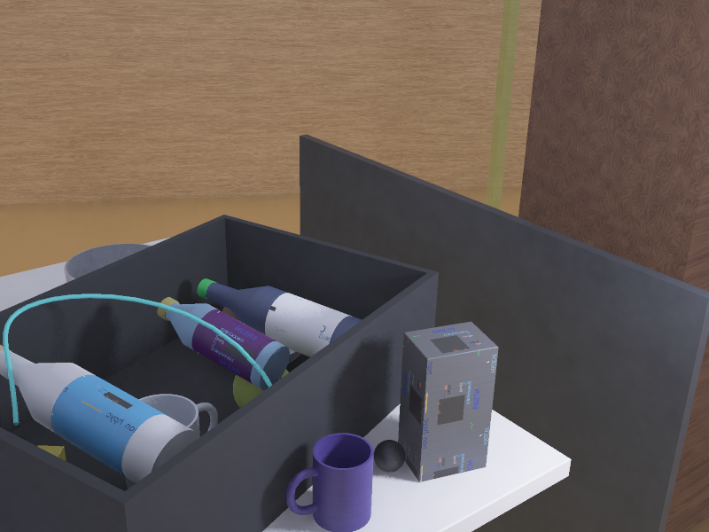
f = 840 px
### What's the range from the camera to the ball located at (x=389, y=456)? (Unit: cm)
About 103.0 cm

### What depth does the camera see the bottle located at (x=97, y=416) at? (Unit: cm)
About 88.9 cm

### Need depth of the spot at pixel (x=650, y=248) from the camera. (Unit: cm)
About 177.6 cm

